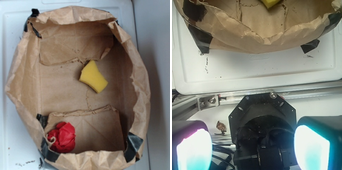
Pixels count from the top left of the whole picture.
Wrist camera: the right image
the white tray at 257,72 depth from viewpoint: 289 mm
point 194,94 depth (from camera): 275 mm
Distance (point 238,15, the white tray at 257,72): 139 mm
